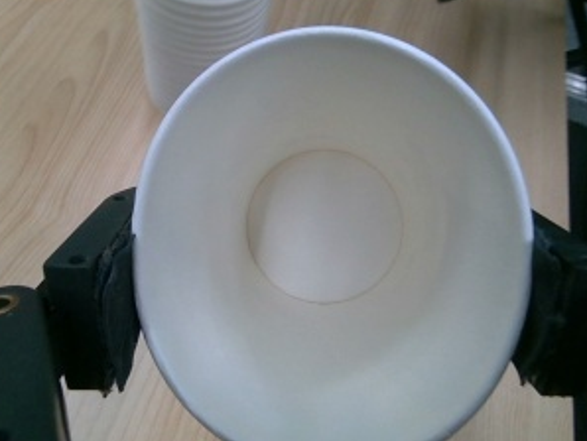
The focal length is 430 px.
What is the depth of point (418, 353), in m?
0.087
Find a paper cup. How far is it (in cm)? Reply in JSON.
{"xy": [331, 233], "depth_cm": 12.3}
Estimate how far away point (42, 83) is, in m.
0.281
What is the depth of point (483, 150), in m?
0.080
